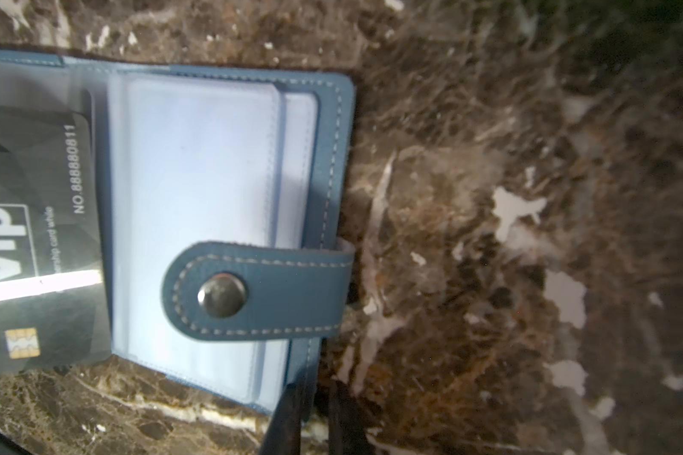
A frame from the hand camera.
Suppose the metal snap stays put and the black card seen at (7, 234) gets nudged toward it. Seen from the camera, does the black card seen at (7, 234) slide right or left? right
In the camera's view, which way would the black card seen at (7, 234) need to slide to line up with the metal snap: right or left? right
